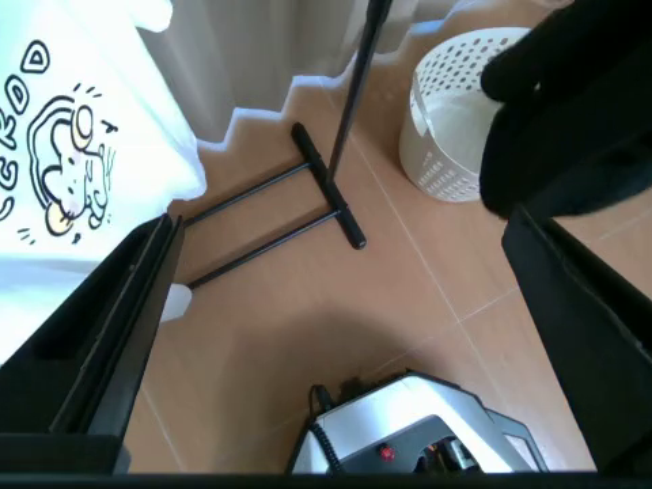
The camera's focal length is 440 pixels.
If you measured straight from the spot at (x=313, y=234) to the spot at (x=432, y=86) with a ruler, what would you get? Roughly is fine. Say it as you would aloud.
Fifty-two centimetres
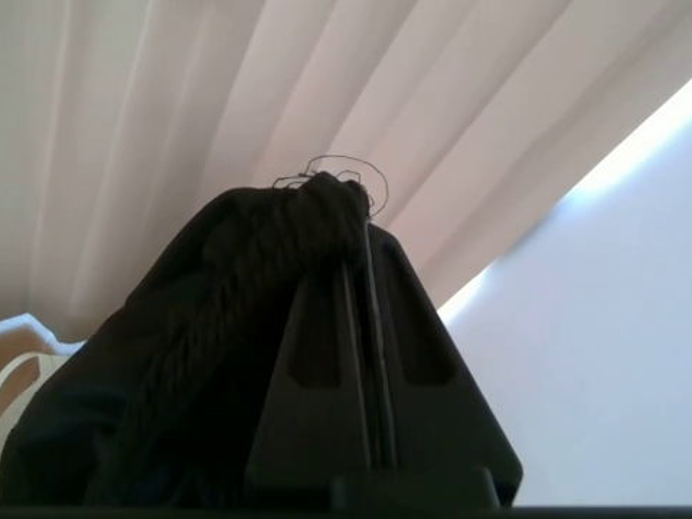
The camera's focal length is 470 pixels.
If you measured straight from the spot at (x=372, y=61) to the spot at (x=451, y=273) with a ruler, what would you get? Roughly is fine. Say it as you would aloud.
Fifty-two centimetres
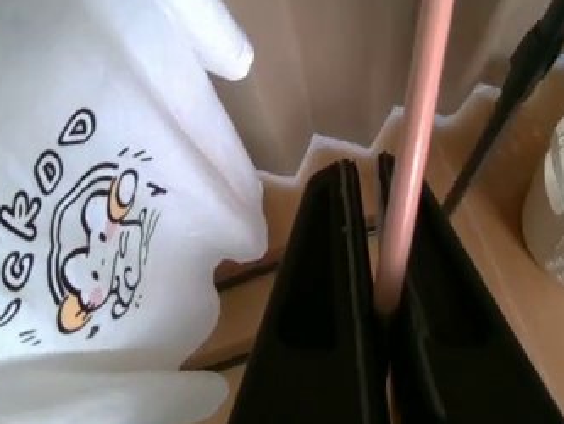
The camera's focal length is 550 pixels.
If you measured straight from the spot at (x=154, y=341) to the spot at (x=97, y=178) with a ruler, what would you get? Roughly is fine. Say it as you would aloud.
Twenty-six centimetres
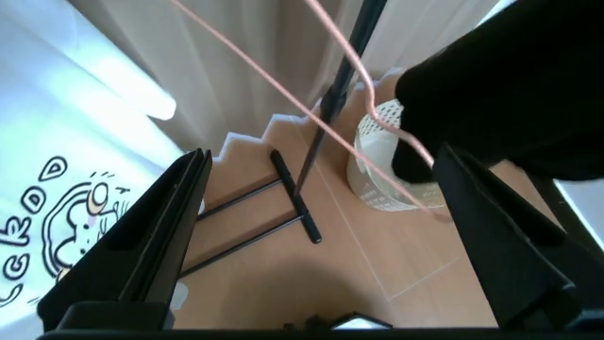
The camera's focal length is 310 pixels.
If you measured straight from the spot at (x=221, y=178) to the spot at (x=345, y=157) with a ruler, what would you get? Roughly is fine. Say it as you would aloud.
Fifty-one centimetres
